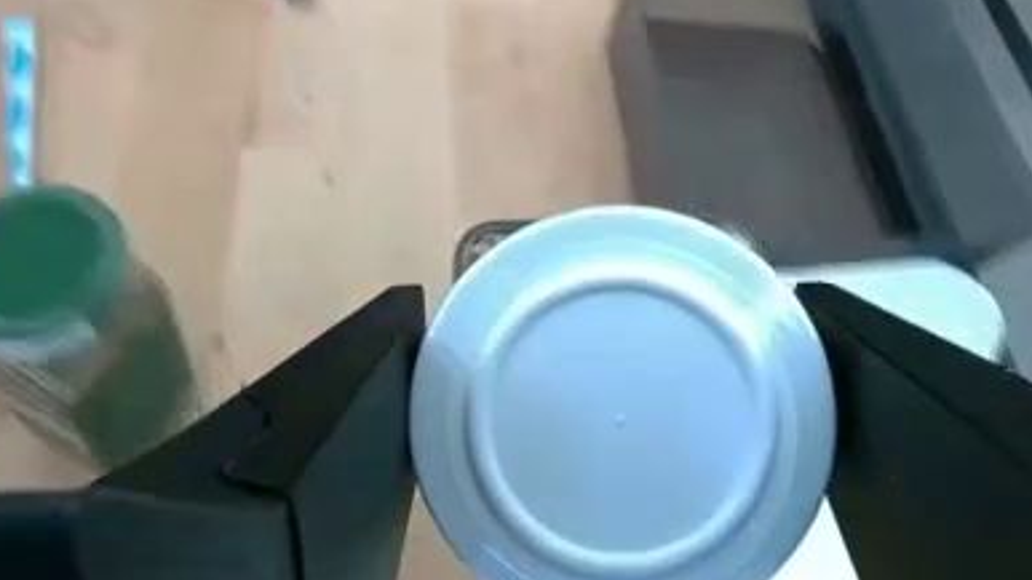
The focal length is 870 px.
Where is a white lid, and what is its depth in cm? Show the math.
Location: (621, 388)
Edge pixels: (413, 420), (832, 420)
Apparent size = 832 - 413 = 419 px
Actual size ≈ 4.3 cm
Depth = focal length * actual size / apparent size = 870 * 4.3 / 419 = 8.9 cm
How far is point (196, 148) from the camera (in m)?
0.370
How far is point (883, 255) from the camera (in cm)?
30.0
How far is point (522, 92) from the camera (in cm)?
42.1
